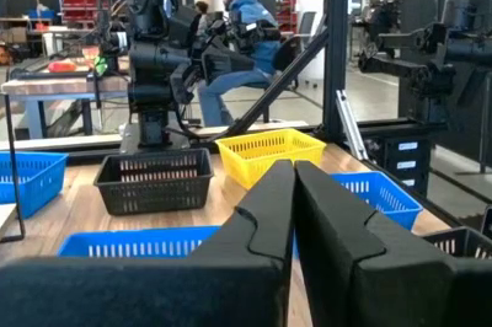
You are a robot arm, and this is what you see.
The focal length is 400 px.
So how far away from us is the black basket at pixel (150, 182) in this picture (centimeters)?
53.5

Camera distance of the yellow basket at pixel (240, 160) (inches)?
24.1

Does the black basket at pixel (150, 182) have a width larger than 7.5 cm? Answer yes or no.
yes

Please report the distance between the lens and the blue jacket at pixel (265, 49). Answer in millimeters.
661

